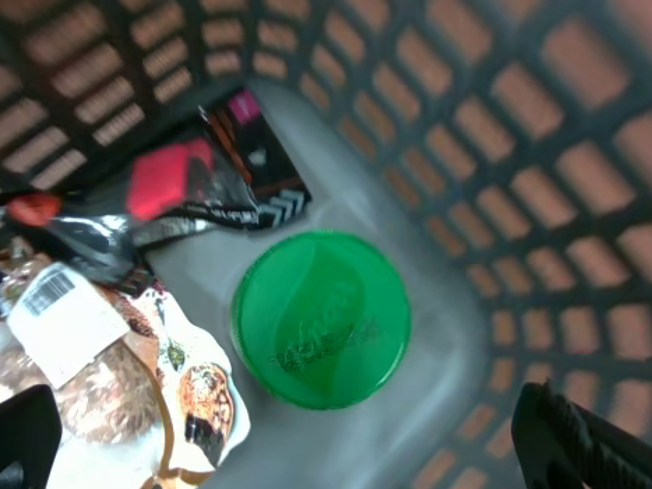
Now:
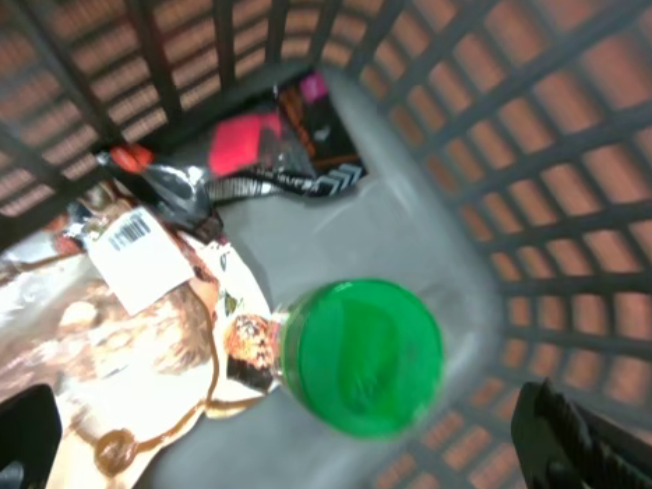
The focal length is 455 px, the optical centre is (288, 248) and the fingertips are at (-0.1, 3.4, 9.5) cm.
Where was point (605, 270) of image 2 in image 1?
[589, 281]
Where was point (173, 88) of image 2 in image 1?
[83, 125]
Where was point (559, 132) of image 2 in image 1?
[523, 133]
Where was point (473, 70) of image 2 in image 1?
[418, 69]
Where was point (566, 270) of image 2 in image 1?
[548, 282]
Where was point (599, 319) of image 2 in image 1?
[590, 331]
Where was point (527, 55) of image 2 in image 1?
[477, 49]
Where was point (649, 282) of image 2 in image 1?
[642, 295]
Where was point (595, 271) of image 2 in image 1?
[579, 283]
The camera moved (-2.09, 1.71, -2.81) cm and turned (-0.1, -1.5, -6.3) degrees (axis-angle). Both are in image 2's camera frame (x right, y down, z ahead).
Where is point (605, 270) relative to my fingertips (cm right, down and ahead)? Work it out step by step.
Match in image 1: (589, 281)
Lens distortion: small
Without the rotation = (589, 281) rotated by (0.1, 1.5, 6.3) degrees = (601, 315)
Parallax in y = 315 - 270 = 45 px
Pixels from centre = 315 - 248 = 67 px
Depth = (focal length × move down - pixels from centre × move ahead) / parallax = (455 × 1.71 - 67 × (-2.81)) / 45 = (778.05 - (-188.27)) / 45 = 966.32 / 45 = 21.5 cm
Right of the camera ≈ 15.2 cm
Down from the camera ≈ 1.0 cm
Offset = (right, down, depth) - fingertips = (15.2, 1.0, 21.5) - (-0.1, 3.4, 9.5) = (15.3, -2.4, 12.0) cm
Is that point where the fingertips would close? no
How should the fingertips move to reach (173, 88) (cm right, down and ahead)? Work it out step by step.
Match in image 1: (83, 125)
Lens distortion: small
Without the rotation = (83, 125) rotated by (0.1, 1.5, 6.3) degrees = (112, 105)
Parallax in x = 112 - 173 = -61 px
Pixels from centre = 112 - 288 = -176 px
Depth = (focal length × move right - pixels from centre × move ahead) / parallax = (455 × (-2.09) - (-176) × (-2.81)) / (-61) = (-950.95 - 494.56) / (-61) = -1445.51 / (-61) = 23.7 cm
Right of the camera = (x - centre x) × depth / focal length = (173 - 288) × 23.7 / 455 = -6.0 cm
Down from the camera = (y - centre y) × depth / focal length = (88 - 248) × 23.7 / 455 = -8.3 cm
Offset = (right, down, depth) - fingertips = (-6.0, -8.3, 23.7) - (-0.1, 3.4, 9.5) = (-5.9, -11.7, 14.2) cm
Is that point where the fingertips would close? no
